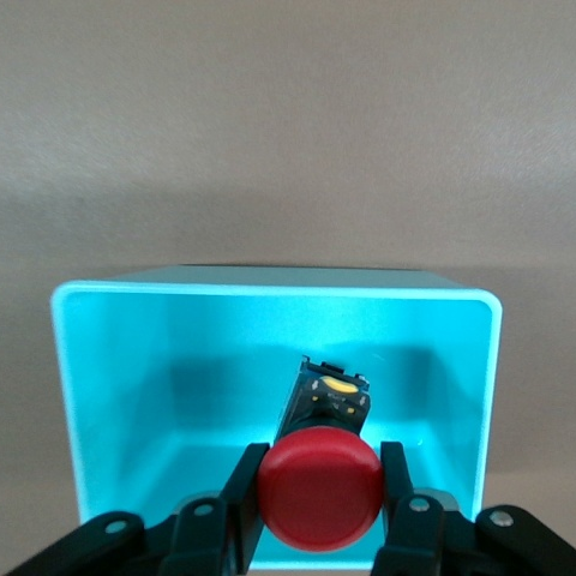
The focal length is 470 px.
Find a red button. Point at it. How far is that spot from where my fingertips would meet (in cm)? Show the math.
Where the fingertips would meet: at (324, 469), depth ~ 16.4 cm
Red button: at (319, 479), depth ~ 13.4 cm
Ahead = object depth - fingertip depth = 13.4 - 16.4 = -3.0 cm
Right of the fingertips ~ 0.0 cm
Down from the fingertips ~ -0.8 cm
Total distance = sqrt(ahead**2 + right**2 + down**2) = sqrt((-3.0)**2 + 0.0**2 + (-0.8)**2) = 3.1 cm
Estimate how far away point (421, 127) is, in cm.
20.3
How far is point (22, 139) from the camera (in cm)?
19.8
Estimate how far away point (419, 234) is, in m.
0.213
